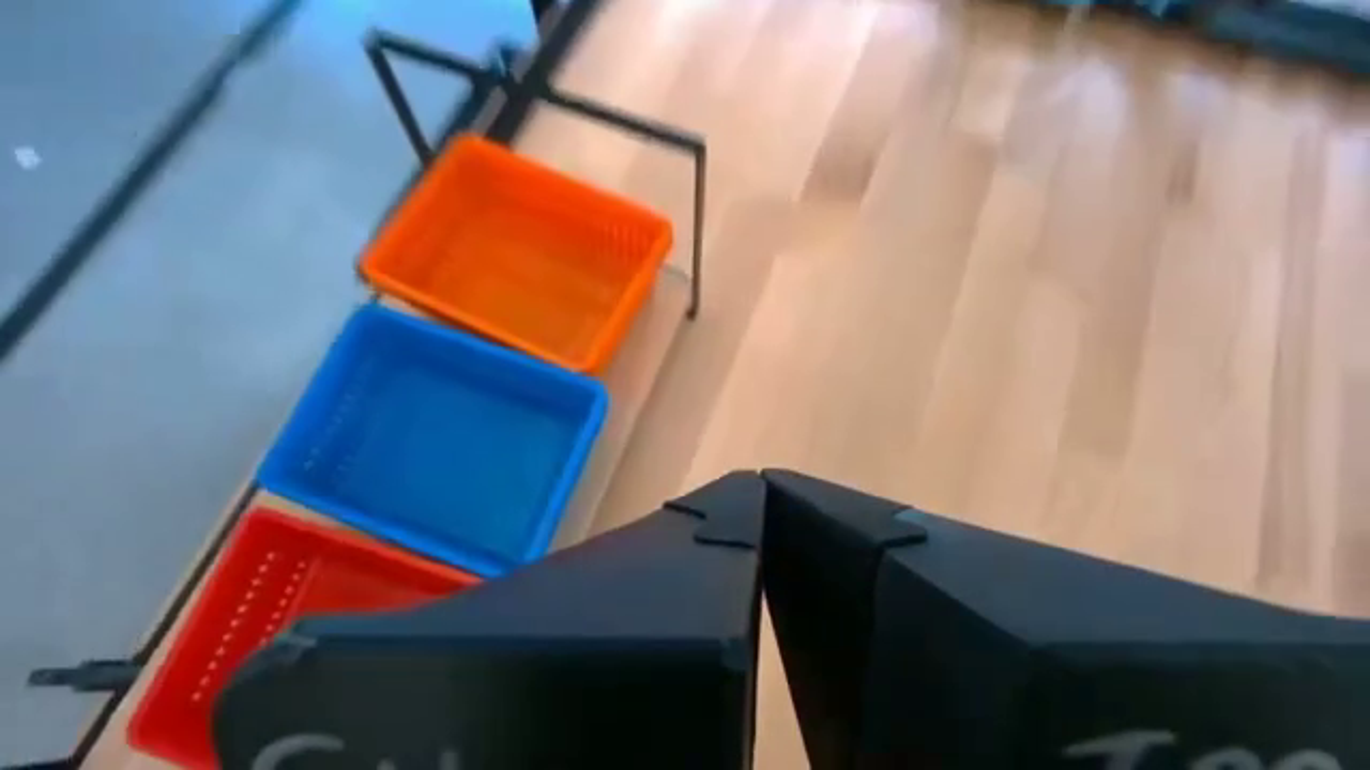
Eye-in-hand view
The direction the red basket at [296, 567] must move sideways to be horizontally centred in the image is right.
Since the red basket at [296, 567] won't move, the orange basket at [521, 253] must go to the left in the image to meet it.
Toward the blue basket at [431, 450], the red basket at [296, 567] must move in the image in this vertical direction: up.
The way the blue basket at [431, 450] must go, vertically in the frame, to land at the orange basket at [521, 253] is up.
